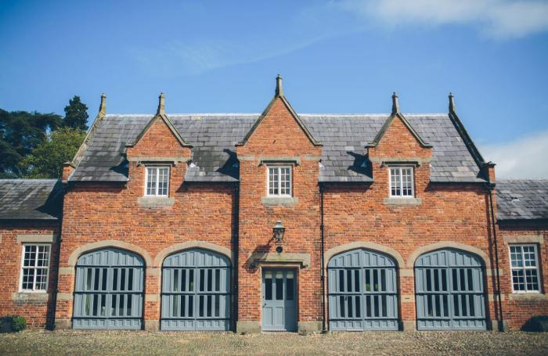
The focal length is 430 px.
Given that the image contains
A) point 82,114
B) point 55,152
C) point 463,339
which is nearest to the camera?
point 463,339

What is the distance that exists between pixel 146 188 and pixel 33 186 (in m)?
6.43

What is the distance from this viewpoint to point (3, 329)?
17453mm

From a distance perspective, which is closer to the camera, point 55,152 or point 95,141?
point 95,141

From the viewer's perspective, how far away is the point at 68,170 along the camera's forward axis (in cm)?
1900

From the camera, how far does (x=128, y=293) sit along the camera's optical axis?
59.7ft

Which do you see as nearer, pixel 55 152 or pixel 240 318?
pixel 240 318

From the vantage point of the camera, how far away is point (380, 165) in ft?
62.7

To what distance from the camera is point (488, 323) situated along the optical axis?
18141 mm

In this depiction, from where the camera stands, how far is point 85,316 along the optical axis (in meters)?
18.1

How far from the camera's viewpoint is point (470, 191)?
1902 cm

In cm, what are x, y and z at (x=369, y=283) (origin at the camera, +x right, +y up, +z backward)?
(406, -448, -1834)

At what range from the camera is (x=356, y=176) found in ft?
62.4

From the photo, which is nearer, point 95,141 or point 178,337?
point 178,337

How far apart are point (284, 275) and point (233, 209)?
353 cm

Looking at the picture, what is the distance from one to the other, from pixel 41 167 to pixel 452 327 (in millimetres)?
41446

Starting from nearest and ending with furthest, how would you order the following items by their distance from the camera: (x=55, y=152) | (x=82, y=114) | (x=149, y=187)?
(x=149, y=187) < (x=55, y=152) < (x=82, y=114)

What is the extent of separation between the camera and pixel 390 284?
18.3 meters

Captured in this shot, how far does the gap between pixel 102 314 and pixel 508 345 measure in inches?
617

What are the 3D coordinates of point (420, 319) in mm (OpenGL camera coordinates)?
(6124, -5912, -18062)

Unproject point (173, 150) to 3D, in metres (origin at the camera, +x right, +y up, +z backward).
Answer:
(-4.49, 1.22, -19.33)

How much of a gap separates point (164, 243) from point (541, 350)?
14438 millimetres

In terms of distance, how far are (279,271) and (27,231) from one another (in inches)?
440
